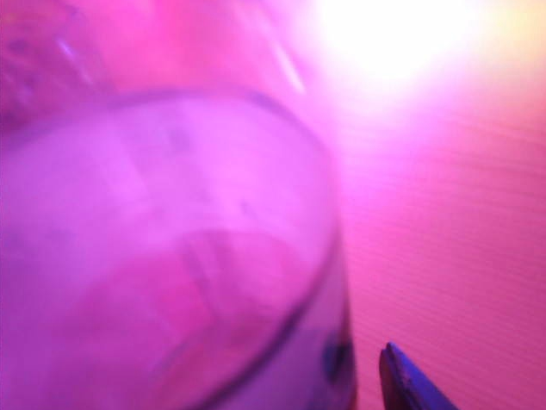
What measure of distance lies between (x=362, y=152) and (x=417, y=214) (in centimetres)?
5.9

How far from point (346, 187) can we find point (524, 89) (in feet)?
0.489

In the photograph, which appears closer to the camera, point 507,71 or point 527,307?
point 527,307

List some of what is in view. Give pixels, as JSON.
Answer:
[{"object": "bottle", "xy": [168, 258]}]

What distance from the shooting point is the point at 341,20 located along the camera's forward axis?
38.9 cm

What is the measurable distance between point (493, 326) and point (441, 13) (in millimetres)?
311

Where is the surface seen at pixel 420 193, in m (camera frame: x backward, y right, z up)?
(-0.219, 0.083, 0.007)

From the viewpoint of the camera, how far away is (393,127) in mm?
263

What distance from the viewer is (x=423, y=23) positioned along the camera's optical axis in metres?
0.356

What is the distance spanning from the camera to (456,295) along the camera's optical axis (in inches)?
6.89

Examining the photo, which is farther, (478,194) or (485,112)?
(485,112)

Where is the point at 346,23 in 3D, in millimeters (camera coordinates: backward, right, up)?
(-382, 72, 177)

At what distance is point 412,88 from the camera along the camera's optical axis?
290 millimetres

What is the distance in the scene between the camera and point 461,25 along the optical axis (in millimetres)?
342

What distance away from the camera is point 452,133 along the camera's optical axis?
0.249 meters

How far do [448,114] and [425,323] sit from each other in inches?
6.06

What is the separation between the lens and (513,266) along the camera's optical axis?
180mm

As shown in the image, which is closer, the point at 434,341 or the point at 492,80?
the point at 434,341
